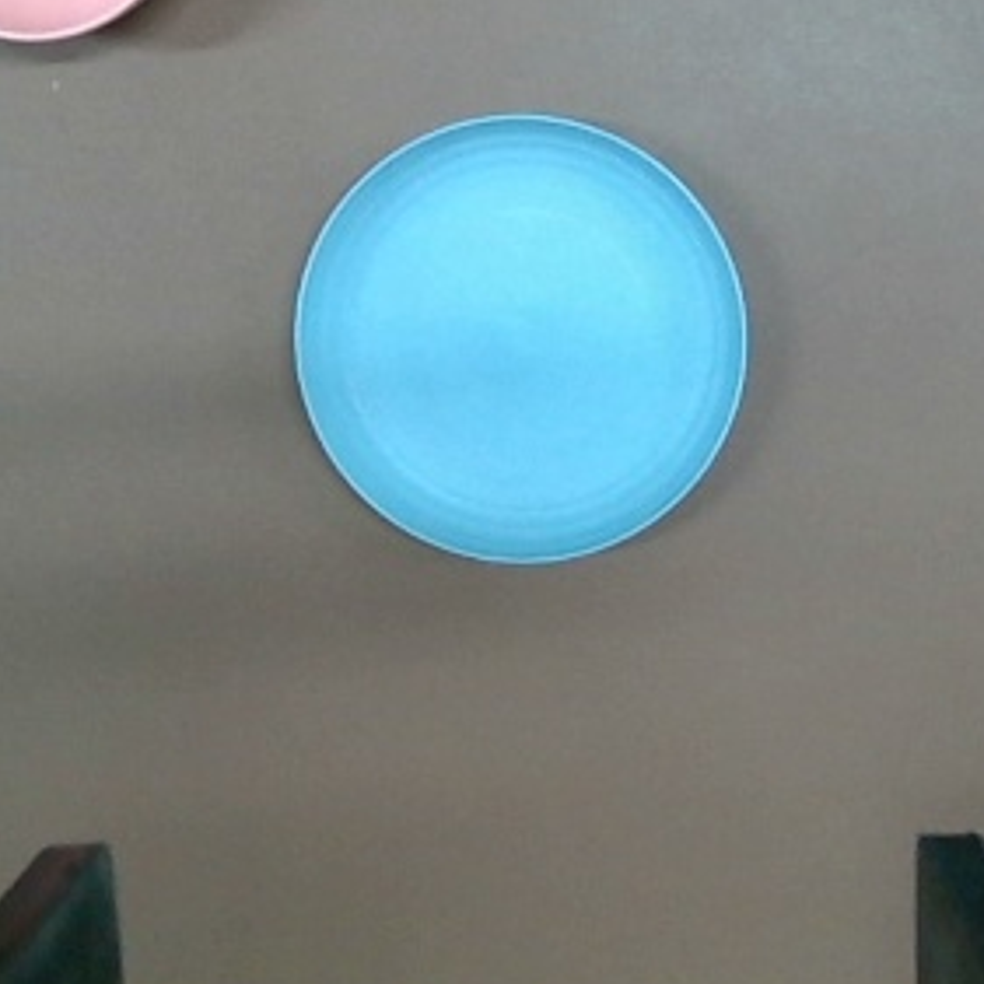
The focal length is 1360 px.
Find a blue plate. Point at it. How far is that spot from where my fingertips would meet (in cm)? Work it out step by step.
Where the fingertips would meet: pixel (522, 856), depth: about 16.4 cm
Blue plate: pixel (520, 295), depth: about 61.8 cm
Ahead = object depth - fingertip depth = 61.8 - 16.4 = 45.4 cm
Right of the fingertips: about -3.1 cm
Down from the fingertips: about -9.0 cm
Straight-line distance = sqrt(ahead^2 + right^2 + down^2) = sqrt(45.4^2 + (-3.1)^2 + (-9.0)^2) = 46.4 cm
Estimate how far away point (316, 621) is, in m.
0.64
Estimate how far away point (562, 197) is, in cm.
61.1
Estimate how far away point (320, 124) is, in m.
0.61
